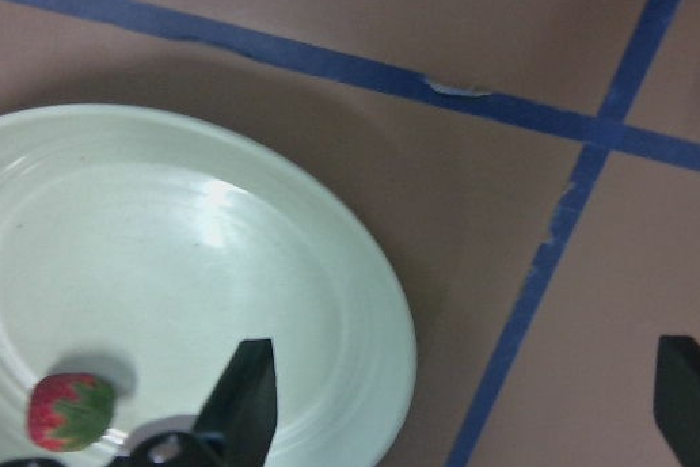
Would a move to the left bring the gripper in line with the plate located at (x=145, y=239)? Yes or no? yes
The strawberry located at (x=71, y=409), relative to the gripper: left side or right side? left
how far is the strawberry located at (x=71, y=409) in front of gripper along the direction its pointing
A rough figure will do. 7 cm
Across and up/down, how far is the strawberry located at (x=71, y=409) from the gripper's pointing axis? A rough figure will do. left: 15 cm; down: 6 cm
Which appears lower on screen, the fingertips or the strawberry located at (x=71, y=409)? the strawberry located at (x=71, y=409)
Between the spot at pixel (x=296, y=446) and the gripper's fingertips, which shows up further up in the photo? the gripper's fingertips
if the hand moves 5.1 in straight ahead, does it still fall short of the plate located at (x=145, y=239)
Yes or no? no
